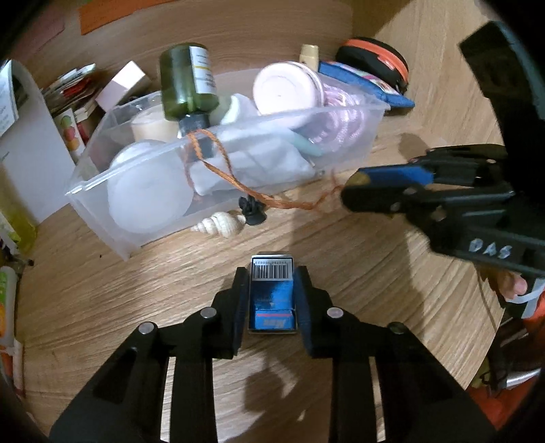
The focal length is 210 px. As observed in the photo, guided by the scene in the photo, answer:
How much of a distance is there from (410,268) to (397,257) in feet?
0.046

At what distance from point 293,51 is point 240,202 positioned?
360 mm

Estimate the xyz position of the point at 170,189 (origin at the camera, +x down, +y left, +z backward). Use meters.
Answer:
(-0.020, 0.065, -0.121)

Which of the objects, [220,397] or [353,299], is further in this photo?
[353,299]

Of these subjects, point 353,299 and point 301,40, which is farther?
point 301,40

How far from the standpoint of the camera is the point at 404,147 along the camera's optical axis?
0.792 ft

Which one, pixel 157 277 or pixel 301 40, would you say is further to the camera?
pixel 301 40

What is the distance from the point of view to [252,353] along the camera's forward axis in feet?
0.338

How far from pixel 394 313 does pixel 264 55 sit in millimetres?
422

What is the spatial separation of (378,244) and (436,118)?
12.77 inches

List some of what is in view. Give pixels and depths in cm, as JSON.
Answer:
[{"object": "small blue box", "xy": [271, 296], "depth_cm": 11.7}]

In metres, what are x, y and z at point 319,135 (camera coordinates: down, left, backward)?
(-0.064, -0.035, -0.147)

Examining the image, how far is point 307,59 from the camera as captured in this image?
29.8 cm

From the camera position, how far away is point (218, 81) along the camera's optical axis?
0.681 feet

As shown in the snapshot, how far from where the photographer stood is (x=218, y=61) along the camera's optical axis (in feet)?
0.899

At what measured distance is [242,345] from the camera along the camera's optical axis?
0.106 metres

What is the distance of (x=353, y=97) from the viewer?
16.3 centimetres

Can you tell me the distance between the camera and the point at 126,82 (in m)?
0.174
